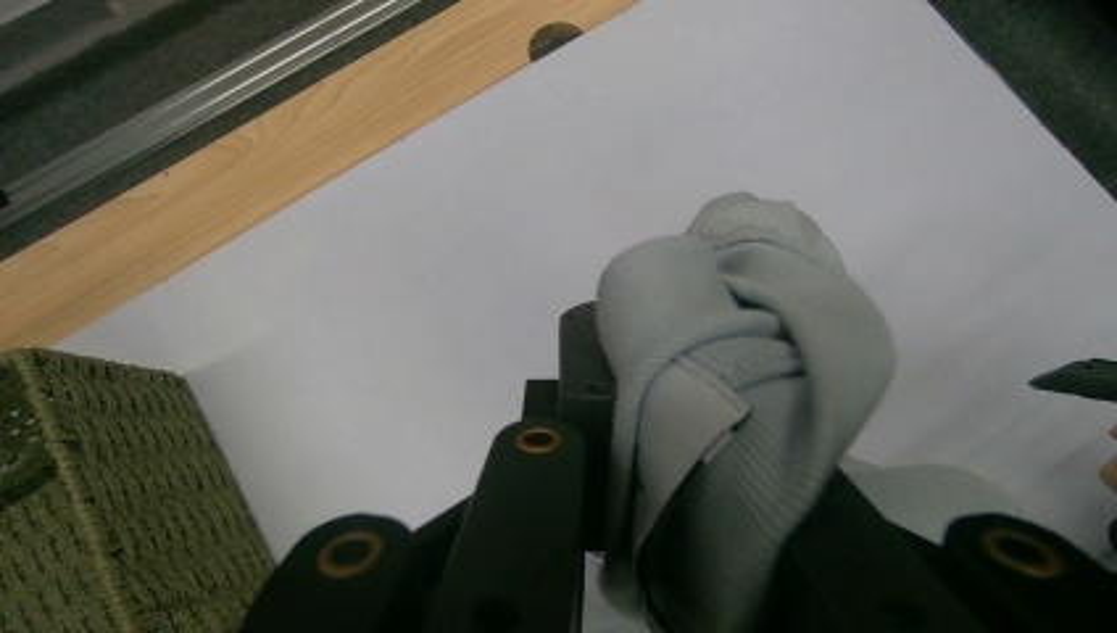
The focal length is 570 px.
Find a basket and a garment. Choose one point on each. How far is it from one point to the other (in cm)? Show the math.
Basket: at (133, 549), depth ~ 27.2 cm
Garment: at (746, 341), depth ~ 7.5 cm
Gap in the image plane ~ 25.3 cm
Depth gap = 27.2 - 7.5 = 19.7 cm
Distance = sqrt(gap in the image plane**2 + depth gap**2) = sqrt(25.3**2 + 19.7**2) = 32.1 cm
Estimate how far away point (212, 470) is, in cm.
35.7
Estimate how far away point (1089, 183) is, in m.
0.39
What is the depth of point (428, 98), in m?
0.45
